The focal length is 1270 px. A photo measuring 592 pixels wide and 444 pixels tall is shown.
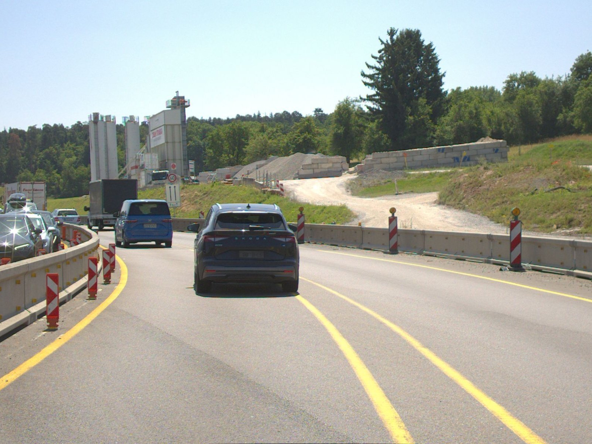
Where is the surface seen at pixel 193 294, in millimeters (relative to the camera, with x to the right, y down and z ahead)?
(-1769, 1248, 21898)

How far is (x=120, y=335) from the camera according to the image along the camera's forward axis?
15.3m

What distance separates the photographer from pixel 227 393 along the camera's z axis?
10416 mm

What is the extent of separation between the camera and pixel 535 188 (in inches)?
3079

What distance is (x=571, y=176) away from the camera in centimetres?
7868

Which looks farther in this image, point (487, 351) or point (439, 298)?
point (439, 298)

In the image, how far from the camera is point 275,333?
603 inches

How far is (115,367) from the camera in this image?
479 inches

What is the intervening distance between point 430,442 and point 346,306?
1137 centimetres

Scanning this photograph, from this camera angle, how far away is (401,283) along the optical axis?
25482mm

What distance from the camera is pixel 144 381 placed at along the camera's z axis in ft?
36.5

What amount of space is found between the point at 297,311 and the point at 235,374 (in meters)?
7.09

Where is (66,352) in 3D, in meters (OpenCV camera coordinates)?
(-2.42, 1.37, 13.41)

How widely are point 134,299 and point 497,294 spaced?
20.5 ft

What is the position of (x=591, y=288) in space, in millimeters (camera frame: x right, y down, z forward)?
(5493, 1232, 23547)

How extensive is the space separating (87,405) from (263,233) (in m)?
11.4

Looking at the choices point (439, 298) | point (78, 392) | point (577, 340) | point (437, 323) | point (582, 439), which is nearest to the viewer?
point (582, 439)

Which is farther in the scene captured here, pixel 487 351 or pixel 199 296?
pixel 199 296

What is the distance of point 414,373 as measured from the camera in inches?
461

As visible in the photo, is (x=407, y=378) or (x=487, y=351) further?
(x=487, y=351)

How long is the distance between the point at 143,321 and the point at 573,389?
7419 millimetres

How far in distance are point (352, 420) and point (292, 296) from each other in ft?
40.9

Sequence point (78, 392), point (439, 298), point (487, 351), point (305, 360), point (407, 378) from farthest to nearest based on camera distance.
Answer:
point (439, 298) → point (487, 351) → point (305, 360) → point (407, 378) → point (78, 392)
